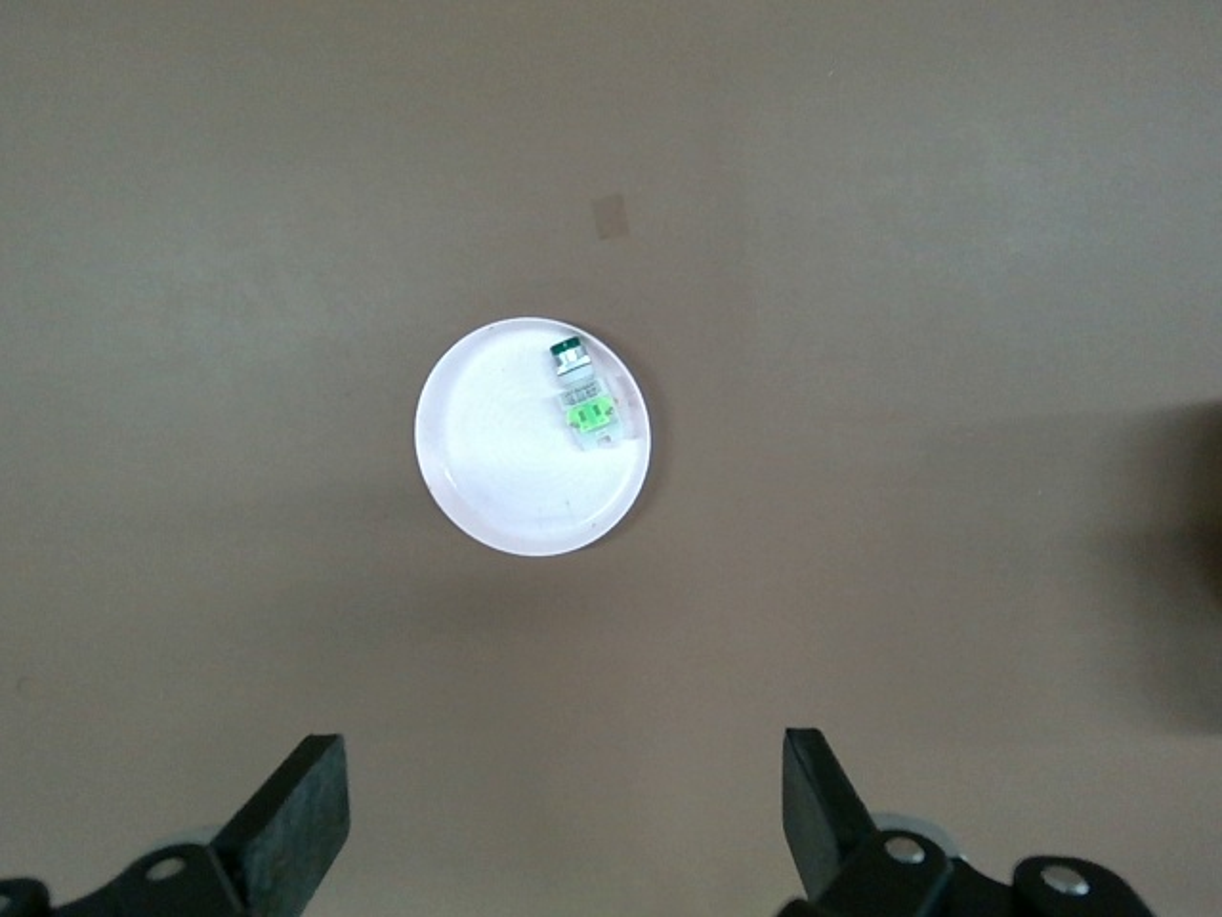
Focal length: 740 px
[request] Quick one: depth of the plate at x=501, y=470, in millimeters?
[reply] About 591 mm.
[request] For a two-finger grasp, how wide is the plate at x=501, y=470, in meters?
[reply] About 0.185 m.
